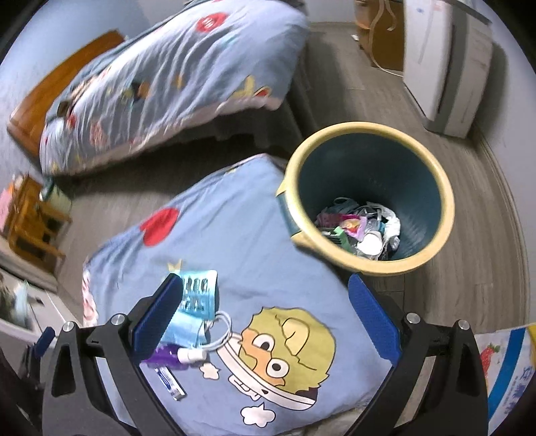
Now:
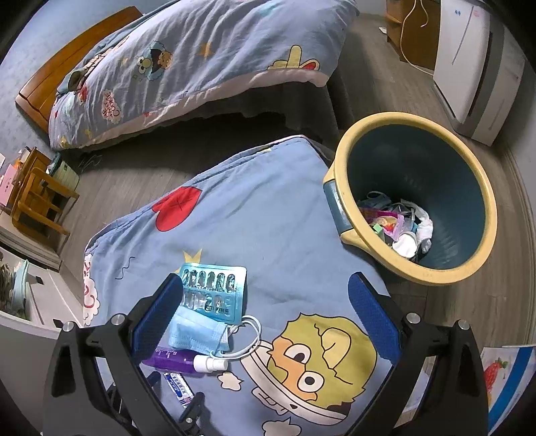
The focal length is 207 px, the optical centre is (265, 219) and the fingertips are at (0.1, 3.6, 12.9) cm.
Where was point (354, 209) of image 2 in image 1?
[302, 215]
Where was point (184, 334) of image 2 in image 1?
[169, 330]
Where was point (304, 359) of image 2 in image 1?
[269, 347]
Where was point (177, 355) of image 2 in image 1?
[164, 350]
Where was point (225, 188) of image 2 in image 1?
[199, 207]
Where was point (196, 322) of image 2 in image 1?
[179, 320]
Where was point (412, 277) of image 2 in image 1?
[367, 272]
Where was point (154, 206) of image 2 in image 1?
[141, 226]
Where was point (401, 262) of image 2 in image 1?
[356, 259]
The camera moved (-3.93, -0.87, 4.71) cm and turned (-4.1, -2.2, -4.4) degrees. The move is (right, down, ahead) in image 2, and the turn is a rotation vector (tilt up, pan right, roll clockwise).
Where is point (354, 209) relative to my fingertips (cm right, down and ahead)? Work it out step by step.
Same point in image 1: (302, 215)
Lens distortion: too large to triangulate
Depth ≈ 20.4 cm
Right of the camera ≈ 9.4 cm
Down from the camera ≈ -1.1 cm
From the fingertips = (right, down, depth) - fingertips = (9.4, -1.1, 20.4) - (0.1, 3.6, 12.9) = (9.3, -4.7, 7.5) cm
Between the fingers? no
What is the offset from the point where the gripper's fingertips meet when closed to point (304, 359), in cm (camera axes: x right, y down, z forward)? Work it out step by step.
Same point in image 1: (269, 347)
Lens distortion: too large to triangulate
Depth ≈ 18.1 cm
Right of the camera ≈ 4.1 cm
Down from the camera ≈ 14.9 cm
From the fingertips = (right, down, depth) - fingertips = (4.1, 14.9, 18.1) - (0.1, 3.6, 12.9) = (4.0, 11.3, 5.2) cm
Between the fingers? no
